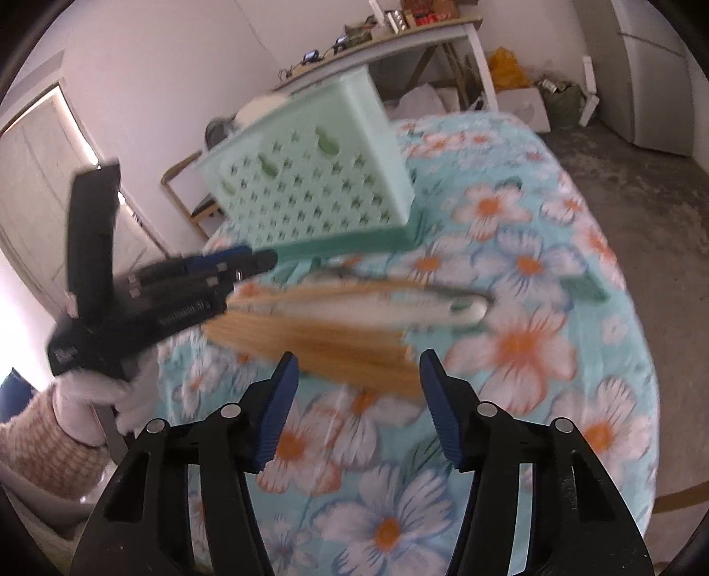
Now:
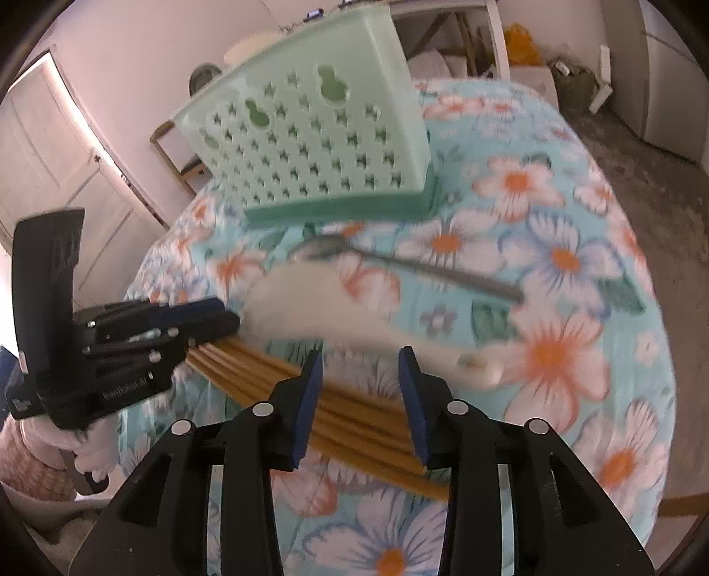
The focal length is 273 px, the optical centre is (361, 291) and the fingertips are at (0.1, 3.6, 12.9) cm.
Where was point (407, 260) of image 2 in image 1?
[397, 279]
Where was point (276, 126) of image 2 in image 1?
[284, 176]
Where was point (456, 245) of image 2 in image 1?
[437, 264]
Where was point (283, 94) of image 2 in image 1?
[288, 149]
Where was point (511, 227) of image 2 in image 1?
[482, 244]
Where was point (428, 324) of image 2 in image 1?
[414, 327]
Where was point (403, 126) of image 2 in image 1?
[384, 172]
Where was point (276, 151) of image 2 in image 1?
[285, 197]
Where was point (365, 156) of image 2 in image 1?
[358, 198]
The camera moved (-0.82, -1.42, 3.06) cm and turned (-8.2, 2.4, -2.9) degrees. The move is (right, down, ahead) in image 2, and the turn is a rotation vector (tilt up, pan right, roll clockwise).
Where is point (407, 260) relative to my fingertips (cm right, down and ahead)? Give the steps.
In image 1: (397, 279)
Lens distortion: small
With the camera's turn undone = (397, 279) rotated by (8.2, -2.4, 2.9) degrees = (387, 241)
Parallax in x = 387 − 407 = -20 px
Pixels from centre = 387 − 361 = 26 px
Depth = (focal length × move right − pixels from centre × move ahead) / parallax = (273 × (-0.82) − 26 × 3.06) / (-20) = (-223.86 − 79.56) / (-20) = -303.42 / (-20) = 15.2 cm
Right of the camera = (x − centre x) × depth / focal length = (407 − 361) × 15.2 / 273 = 2.6 cm
Down from the camera = (y − centre y) × depth / focal length = (260 − 291) × 15.2 / 273 = -1.7 cm
From the fingertips = (right, down, depth) − fingertips = (2.6, -1.7, 15.2) − (0.1, 3.6, 12.9) = (2.5, -5.3, 2.3) cm
Between the fingers? no
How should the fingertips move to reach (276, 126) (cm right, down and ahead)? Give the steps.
In image 1: (284, 176)
Lens distortion: too large to triangulate
Depth ≈ 13.9 cm
Right of the camera ≈ -5.2 cm
Down from the camera ≈ -10.1 cm
From the fingertips = (right, down, depth) − fingertips = (-5.2, -10.1, 13.9) − (0.1, 3.6, 12.9) = (-5.3, -13.7, 1.0) cm
Between the fingers? no
